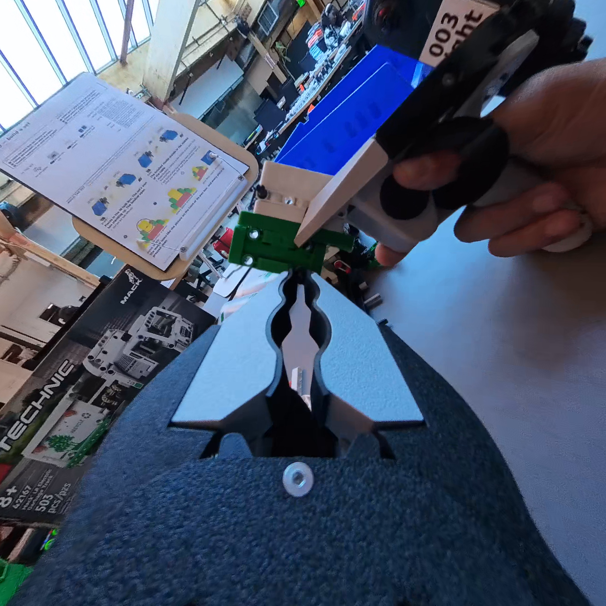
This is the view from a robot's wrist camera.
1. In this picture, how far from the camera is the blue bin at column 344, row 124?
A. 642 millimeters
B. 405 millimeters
B. 405 millimeters
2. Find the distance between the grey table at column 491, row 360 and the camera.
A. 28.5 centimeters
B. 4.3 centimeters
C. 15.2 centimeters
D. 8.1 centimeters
C. 15.2 centimeters
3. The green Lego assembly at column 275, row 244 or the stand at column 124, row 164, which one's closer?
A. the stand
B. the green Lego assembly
B. the green Lego assembly
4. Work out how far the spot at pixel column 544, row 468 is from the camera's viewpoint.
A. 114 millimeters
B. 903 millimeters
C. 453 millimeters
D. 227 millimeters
A. 114 millimeters
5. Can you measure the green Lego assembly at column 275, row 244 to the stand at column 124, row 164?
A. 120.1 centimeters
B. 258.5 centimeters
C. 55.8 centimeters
C. 55.8 centimeters
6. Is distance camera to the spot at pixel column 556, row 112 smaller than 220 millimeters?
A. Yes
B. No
A. Yes
